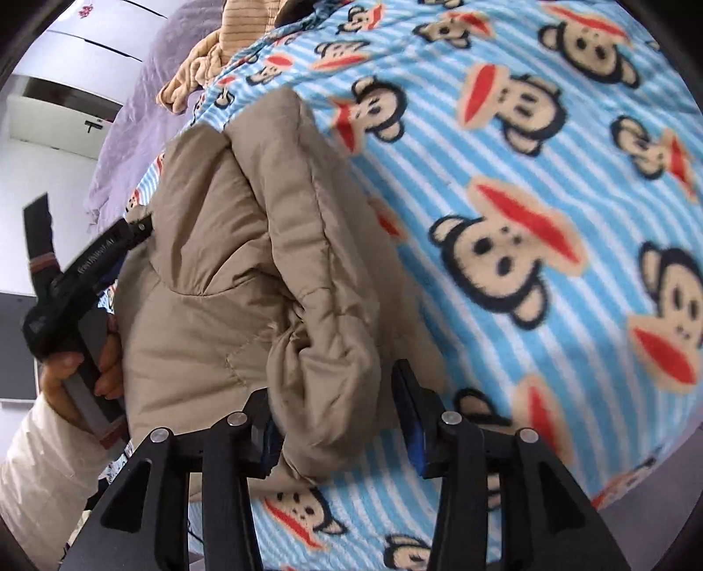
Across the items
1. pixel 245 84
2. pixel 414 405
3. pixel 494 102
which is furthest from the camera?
pixel 245 84

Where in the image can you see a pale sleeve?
[39,474]

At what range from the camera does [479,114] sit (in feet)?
0.38

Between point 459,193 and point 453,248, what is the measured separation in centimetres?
3.1

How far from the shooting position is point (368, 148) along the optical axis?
6.36 inches

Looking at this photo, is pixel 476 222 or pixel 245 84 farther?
pixel 245 84

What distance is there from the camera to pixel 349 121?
17.1cm

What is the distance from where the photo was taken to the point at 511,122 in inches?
4.18

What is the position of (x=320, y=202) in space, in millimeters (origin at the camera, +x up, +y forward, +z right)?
(44, 115, -11)

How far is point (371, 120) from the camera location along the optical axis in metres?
0.16

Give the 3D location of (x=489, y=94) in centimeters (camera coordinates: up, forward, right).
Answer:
(12.4, 10.9, 8.7)

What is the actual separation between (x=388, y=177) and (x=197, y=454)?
0.17 m

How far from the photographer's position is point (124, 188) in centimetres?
58.2

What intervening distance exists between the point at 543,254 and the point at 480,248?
0.03 metres

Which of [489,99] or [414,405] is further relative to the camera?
[489,99]

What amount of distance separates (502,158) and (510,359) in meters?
0.10

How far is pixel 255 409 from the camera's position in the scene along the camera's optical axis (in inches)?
3.28

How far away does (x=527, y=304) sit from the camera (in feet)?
0.36
